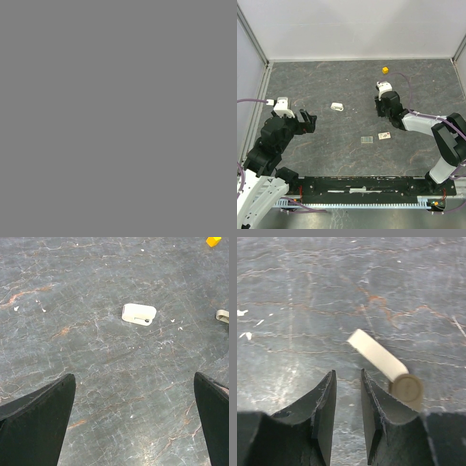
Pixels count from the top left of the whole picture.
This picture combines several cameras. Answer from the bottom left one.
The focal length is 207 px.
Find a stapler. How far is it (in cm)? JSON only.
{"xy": [139, 314], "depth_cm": 41.0}
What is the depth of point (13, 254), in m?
0.413
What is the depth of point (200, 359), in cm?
44.6
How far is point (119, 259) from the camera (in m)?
0.483
